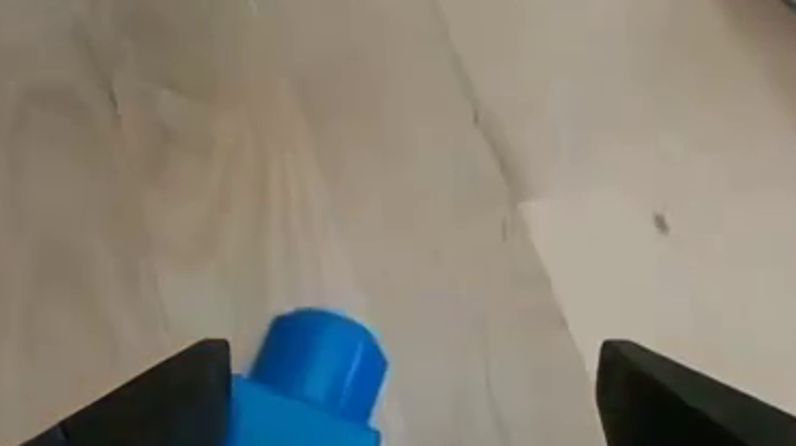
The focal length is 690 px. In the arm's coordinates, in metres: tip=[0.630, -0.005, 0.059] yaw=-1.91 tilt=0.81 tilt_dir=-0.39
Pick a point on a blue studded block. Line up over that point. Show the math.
Blue studded block: pixel (299, 434)
Going straight down, the gripper lands at: (381, 429)
Gap right in the picture ≈ -0.019 m
Gap up in the picture ≈ -0.008 m
Picture right, in the arm's axes = (cos(yaw), sin(yaw)) = (cos(-1.91), sin(-1.91)) = (-0.333, -0.943)
Picture up, in the arm's axes = (-sin(yaw), cos(yaw)) = (0.943, -0.333)
Move = gap right × picture right + gap up × picture up = -0.019 × (-0.333, -0.943) + (-0.008) × (0.943, -0.333) = (-0.001, 0.021) m
Target = tip + move = (0.630, -0.005) + (-0.001, 0.021) = (0.629, 0.016) m
Distance to move = √((-0.001)² + 0.021²) = 0.021 m
Lined up to begin with (within 0.02 m)? 0.021 ≥ 0.02, so no
